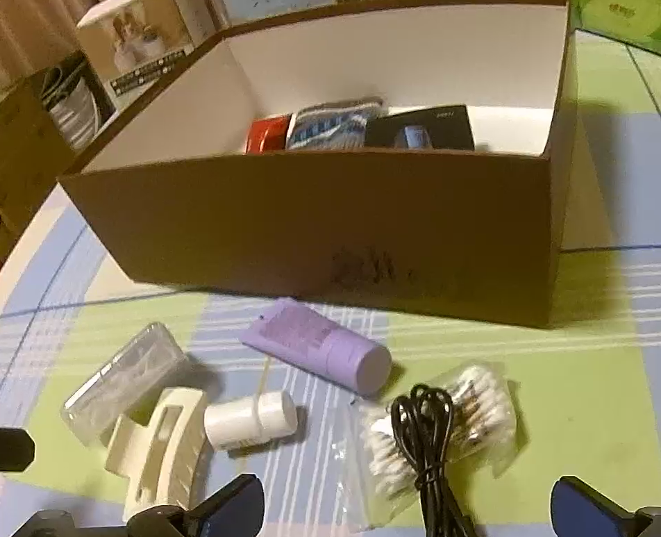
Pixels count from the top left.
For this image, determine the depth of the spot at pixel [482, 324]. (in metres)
0.291m
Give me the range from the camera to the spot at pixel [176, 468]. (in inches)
10.2in
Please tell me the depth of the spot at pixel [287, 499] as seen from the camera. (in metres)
0.250m
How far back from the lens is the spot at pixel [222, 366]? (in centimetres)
33.4cm
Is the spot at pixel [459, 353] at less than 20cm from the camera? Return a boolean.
False
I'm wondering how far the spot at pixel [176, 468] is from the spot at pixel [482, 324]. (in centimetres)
19.1cm
